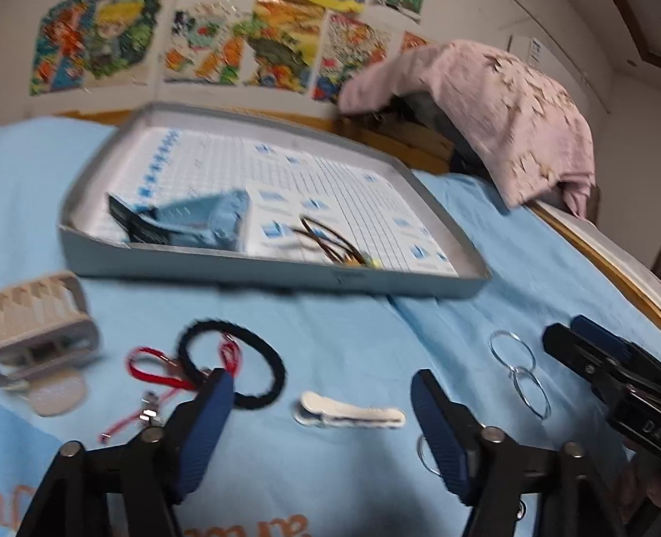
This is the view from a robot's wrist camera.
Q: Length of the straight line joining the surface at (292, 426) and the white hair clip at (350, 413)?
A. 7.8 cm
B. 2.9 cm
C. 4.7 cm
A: B
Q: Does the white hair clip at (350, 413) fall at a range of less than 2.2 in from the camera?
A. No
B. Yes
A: A
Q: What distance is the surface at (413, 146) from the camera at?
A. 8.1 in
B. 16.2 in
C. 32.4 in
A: C
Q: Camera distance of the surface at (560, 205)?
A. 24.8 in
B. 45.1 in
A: A
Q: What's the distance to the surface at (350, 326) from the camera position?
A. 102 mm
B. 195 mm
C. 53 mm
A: B
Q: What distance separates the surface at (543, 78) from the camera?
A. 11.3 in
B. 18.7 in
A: B
